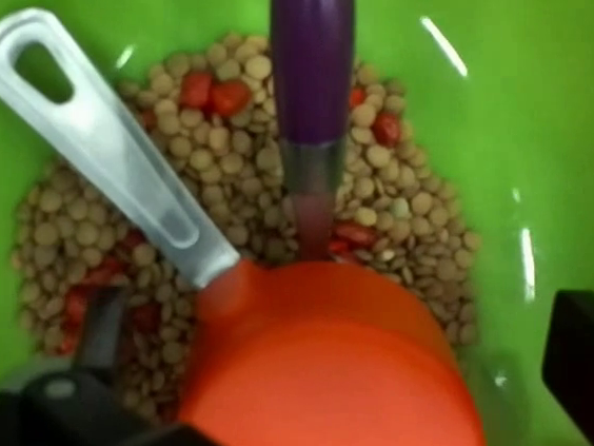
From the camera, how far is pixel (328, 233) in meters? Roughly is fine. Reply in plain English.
I'd estimate 0.17 meters.
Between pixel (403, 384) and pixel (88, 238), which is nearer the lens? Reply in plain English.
I'd say pixel (403, 384).
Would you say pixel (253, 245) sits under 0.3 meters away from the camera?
yes
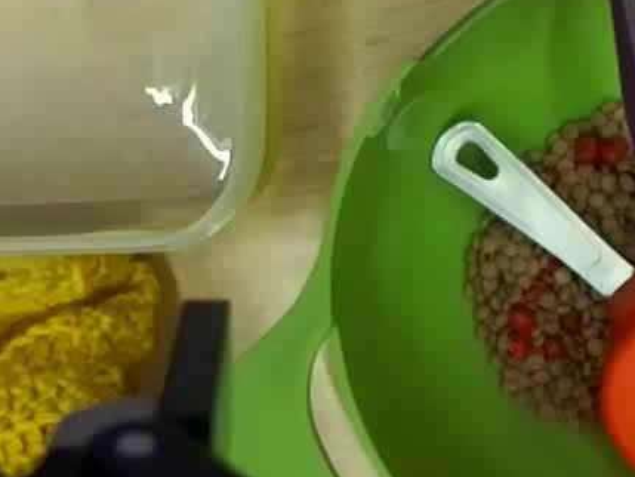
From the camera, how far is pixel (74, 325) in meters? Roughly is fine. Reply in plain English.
I'd estimate 0.35 meters.
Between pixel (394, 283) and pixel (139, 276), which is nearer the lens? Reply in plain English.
I'd say pixel (394, 283).
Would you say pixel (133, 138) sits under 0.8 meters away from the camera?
yes
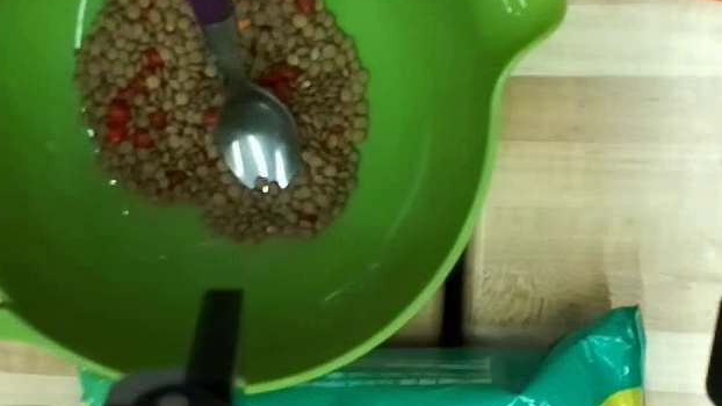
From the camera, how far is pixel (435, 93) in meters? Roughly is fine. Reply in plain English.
I'd estimate 0.30 meters.
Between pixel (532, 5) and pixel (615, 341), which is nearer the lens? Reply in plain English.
I'd say pixel (532, 5).
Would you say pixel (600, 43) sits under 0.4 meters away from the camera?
yes
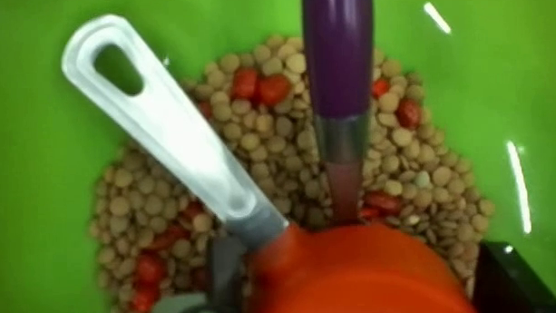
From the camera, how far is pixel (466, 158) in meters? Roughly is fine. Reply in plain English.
I'd estimate 0.20 meters.
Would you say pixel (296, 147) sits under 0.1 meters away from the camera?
no
